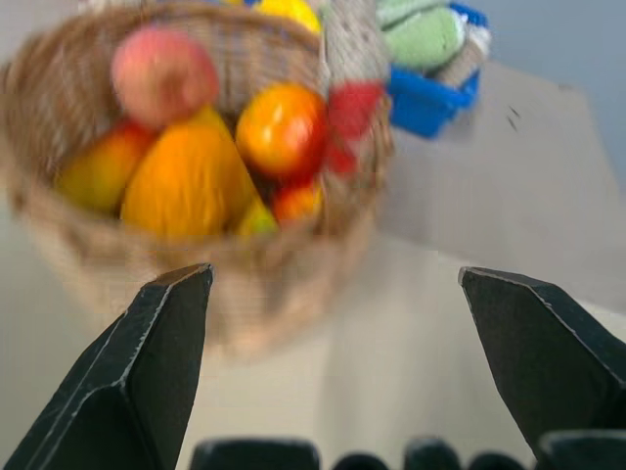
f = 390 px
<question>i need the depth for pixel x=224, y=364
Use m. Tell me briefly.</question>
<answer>Pixel x=224, y=364 is at a depth of 0.211m.</answer>
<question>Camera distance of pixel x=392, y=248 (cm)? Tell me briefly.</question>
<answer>The distance between the lens and pixel x=392, y=248 is 28.9cm.</answer>
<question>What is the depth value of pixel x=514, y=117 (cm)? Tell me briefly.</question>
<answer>From where the picture was taken, pixel x=514, y=117 is about 45.3cm away.</answer>
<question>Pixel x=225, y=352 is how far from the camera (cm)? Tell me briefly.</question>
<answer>The distance from the camera to pixel x=225, y=352 is 21.5cm.</answer>
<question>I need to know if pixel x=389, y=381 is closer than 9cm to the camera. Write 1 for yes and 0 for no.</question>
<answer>0</answer>
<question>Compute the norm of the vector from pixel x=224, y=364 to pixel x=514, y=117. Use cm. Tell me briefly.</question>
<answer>Measured point to point, pixel x=224, y=364 and pixel x=514, y=117 are 43.2cm apart.</answer>
